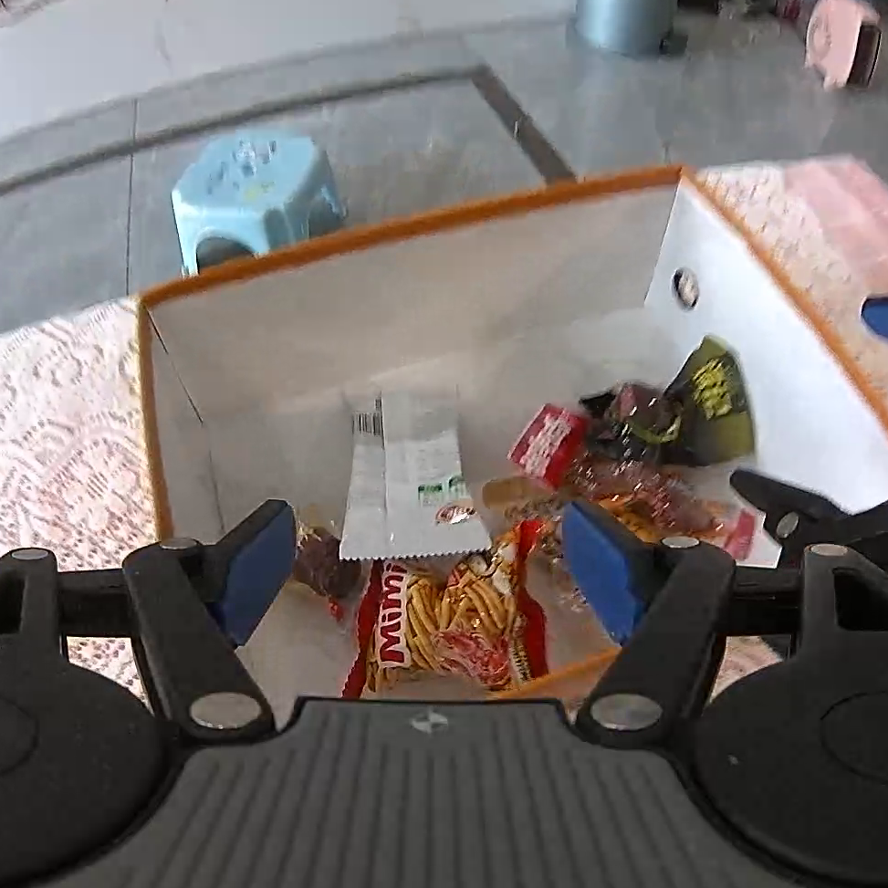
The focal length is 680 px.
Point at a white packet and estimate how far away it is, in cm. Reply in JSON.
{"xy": [402, 473], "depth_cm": 32.0}
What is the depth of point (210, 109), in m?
1.351
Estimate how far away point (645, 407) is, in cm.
33.9
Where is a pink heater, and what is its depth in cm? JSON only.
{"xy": [846, 48], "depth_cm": 133.6}
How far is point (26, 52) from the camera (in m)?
1.205
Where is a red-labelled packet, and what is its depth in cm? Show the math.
Position in the image: (549, 441)
Endpoints: (528, 426), (577, 459)
Size in the image = √((577 − 528)² + (459 − 426)²) = 59 px
Physical size ≈ 3.0 cm
Depth = focal length × physical size ÷ size in the image = 680 × 3.0 ÷ 59 = 34.6 cm
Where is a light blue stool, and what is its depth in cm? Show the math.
Position in the image: (255, 190)
Endpoints: (173, 215), (332, 168)
Size in the image = √((332 − 173)² + (215 − 168)²) = 166 px
Physical size ≈ 24.6 cm
Depth = focal length × physical size ÷ size in the image = 680 × 24.6 ÷ 166 = 100.8 cm
